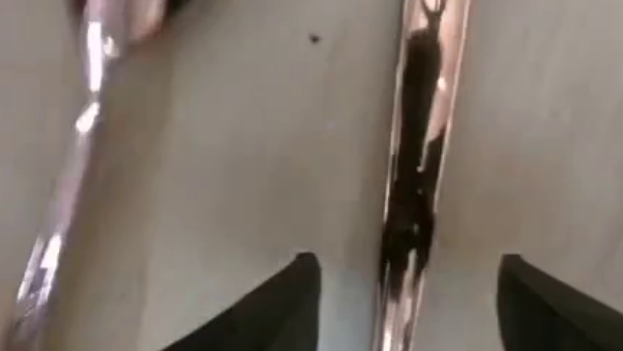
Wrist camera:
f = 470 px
Q: Is the gap between the fingertips and the copper handle at [420, 111] smaller than 17 mm? (yes/no)
A: No.
Q: Tell me the sideways offset of the spoon at [114, 10] relative to the end effector. In millimeters, please.
A: Left by 64 mm.
Q: As seen by the hand camera, should the hand move up or down to line up on the spoon at [114, 10]?
A: Up.
Q: how much further does the gripper need to advance to be level with the spoon at [114, 10]
In millimeters, please.
A: Approximately 11 mm.
